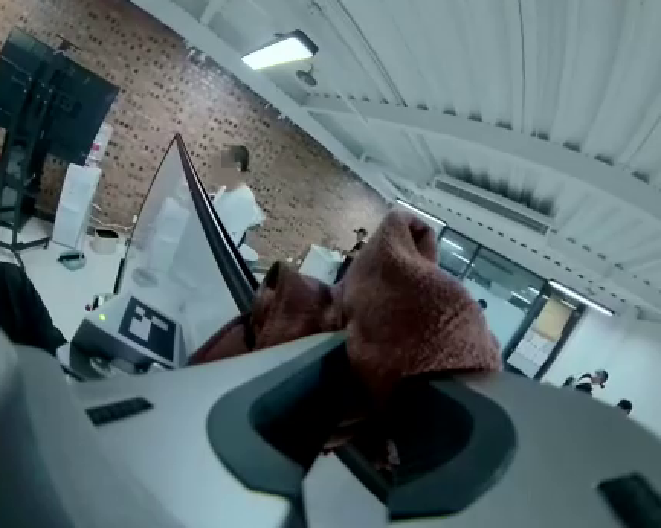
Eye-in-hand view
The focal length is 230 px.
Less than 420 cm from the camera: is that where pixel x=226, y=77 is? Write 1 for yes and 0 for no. 1
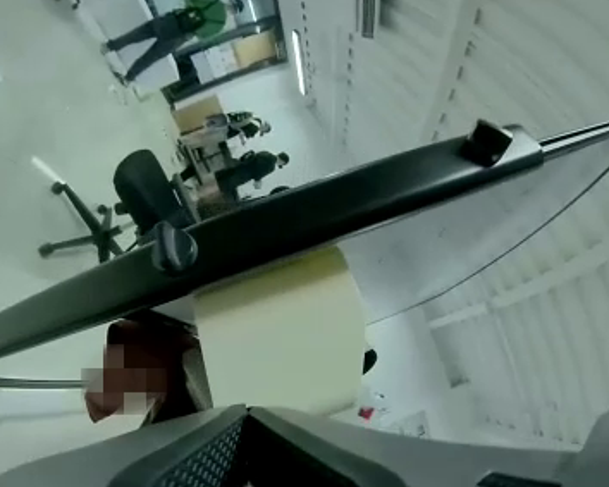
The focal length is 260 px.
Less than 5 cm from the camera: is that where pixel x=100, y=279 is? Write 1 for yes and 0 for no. 0
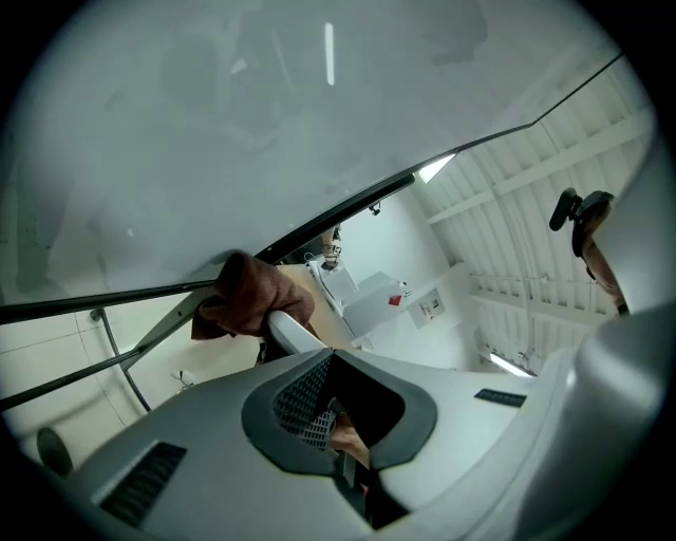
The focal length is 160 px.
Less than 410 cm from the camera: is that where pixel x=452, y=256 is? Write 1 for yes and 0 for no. 1
